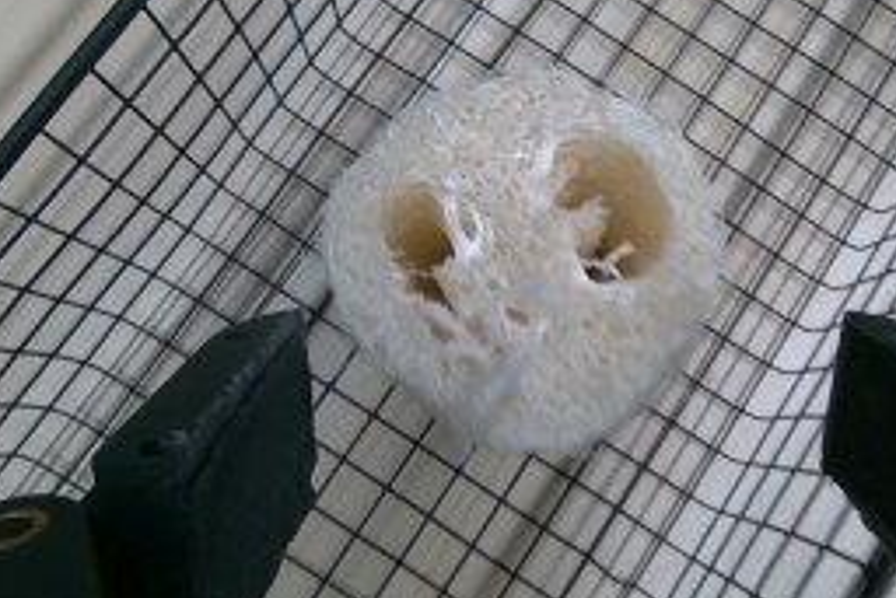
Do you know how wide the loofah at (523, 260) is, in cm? 5.9 cm
